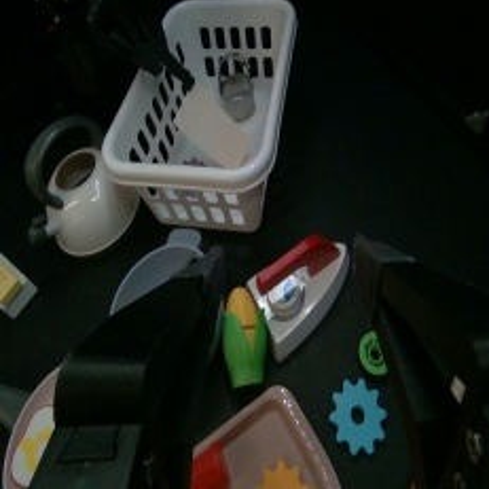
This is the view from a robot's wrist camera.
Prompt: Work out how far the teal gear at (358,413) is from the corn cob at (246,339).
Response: Roughly 119 millimeters.

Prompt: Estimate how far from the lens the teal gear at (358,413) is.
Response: It's 315 millimeters away.

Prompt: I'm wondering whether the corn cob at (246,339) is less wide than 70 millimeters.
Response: Yep

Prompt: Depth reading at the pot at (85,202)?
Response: Around 399 millimeters.

